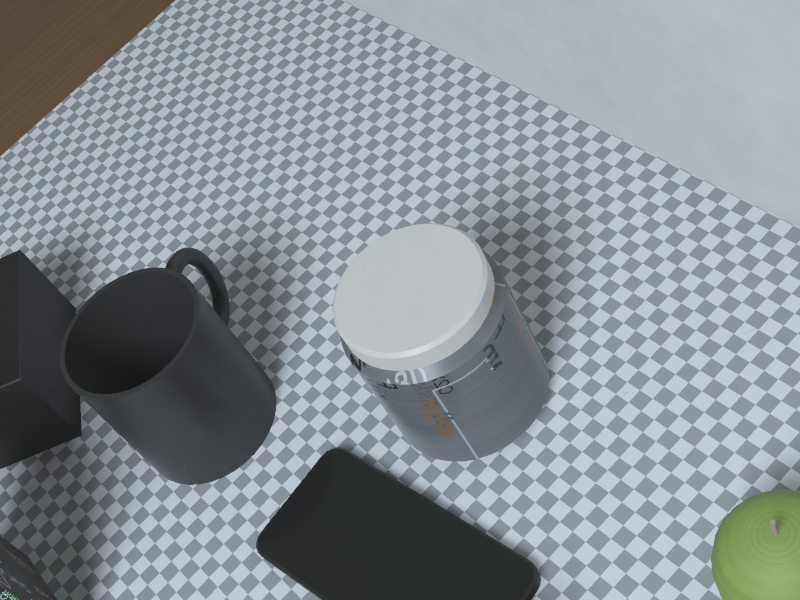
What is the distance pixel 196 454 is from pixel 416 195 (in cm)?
21.8

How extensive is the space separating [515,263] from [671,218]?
0.093 meters

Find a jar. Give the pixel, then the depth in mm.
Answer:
(441, 342), 632 mm

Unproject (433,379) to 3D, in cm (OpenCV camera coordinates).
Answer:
(1.6, 3.8, 64.4)

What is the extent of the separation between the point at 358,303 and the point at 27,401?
9.62 inches

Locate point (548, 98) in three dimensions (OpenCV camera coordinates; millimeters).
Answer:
(94, -127, 841)

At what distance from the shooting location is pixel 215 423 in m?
0.735

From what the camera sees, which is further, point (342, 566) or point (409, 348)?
point (342, 566)

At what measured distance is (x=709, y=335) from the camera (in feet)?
2.301

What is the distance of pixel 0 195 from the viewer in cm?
100.0

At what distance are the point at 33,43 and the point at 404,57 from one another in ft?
6.697

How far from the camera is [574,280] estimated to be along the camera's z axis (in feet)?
2.478

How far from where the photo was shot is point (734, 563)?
56.8 centimetres

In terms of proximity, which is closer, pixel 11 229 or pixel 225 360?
pixel 225 360

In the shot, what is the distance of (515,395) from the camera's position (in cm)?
68.1

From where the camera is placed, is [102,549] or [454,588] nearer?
[454,588]

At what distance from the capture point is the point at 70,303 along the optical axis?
888 millimetres

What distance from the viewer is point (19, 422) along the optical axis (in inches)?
31.63

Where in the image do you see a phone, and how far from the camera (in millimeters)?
[385,541], 691 millimeters
